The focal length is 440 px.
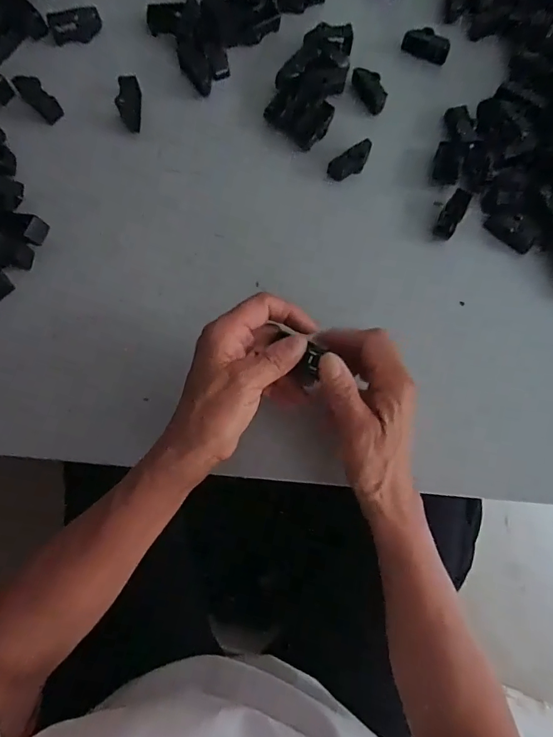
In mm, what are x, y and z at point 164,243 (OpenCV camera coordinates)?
(-102, -114, 400)

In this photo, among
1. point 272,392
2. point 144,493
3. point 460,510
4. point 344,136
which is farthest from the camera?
point 460,510

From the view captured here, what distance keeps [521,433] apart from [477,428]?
0.033 m

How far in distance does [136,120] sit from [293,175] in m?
0.164

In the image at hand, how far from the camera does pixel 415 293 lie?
0.417 metres

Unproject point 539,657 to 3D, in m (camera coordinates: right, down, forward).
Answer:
(0.499, 0.547, 0.829)

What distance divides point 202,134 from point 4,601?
0.416m

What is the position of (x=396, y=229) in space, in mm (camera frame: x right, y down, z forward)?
(115, -134, 420)

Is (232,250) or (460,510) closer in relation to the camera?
(232,250)

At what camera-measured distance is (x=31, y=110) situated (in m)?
0.423

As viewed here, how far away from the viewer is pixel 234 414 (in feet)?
0.882

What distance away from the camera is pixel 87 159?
0.413 m

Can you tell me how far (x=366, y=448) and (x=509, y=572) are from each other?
2.608 feet

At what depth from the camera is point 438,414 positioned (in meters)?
0.399

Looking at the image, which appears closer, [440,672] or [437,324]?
[440,672]

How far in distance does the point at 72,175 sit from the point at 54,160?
0.97 inches

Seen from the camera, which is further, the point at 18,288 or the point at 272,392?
the point at 18,288

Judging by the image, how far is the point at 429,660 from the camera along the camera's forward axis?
0.301 meters

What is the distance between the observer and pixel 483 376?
0.384m

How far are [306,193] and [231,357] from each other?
21.9cm

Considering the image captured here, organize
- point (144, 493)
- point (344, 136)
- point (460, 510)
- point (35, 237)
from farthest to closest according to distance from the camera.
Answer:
point (460, 510), point (344, 136), point (35, 237), point (144, 493)

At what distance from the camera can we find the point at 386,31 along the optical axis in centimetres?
45.6

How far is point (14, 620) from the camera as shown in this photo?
277 mm
